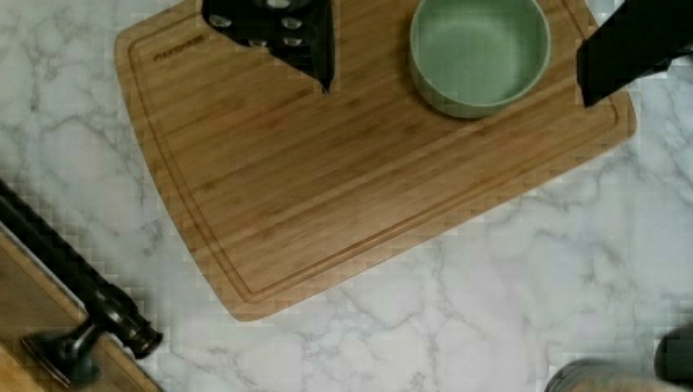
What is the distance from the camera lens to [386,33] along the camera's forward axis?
470 millimetres

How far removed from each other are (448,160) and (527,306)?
149 millimetres

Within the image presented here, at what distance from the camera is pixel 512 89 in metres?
0.451

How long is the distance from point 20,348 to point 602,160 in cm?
49.3

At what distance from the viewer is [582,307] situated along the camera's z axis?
0.459 meters

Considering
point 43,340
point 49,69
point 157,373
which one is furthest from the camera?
point 49,69

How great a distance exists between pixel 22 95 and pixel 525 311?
0.503m

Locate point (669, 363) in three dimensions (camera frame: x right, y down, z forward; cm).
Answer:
(27.9, 15.3, 44.6)

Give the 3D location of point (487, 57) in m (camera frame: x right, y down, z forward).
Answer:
(0.122, -0.121, 0.460)

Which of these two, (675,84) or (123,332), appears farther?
(675,84)

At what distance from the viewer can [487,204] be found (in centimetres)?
45.0

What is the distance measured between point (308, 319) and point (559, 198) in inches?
10.10

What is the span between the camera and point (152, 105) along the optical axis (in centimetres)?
45.7

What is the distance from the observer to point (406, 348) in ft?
1.460

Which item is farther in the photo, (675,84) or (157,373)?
(675,84)

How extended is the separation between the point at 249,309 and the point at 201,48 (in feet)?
0.792

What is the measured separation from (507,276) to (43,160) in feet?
1.428

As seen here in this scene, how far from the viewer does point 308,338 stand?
444mm

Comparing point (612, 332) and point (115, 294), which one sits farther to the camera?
point (612, 332)

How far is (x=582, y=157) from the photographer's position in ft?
1.519

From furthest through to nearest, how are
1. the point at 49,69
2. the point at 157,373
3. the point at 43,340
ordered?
the point at 49,69, the point at 157,373, the point at 43,340

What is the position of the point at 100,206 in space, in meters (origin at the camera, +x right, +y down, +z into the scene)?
(-0.229, 0.014, 0.457)

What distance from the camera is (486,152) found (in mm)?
456
